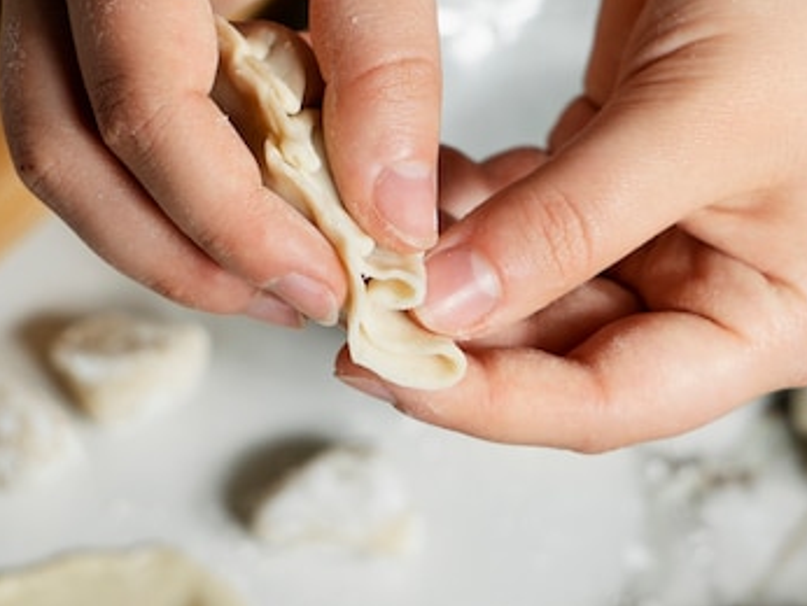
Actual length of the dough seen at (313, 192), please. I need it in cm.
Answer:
7.3 centimetres
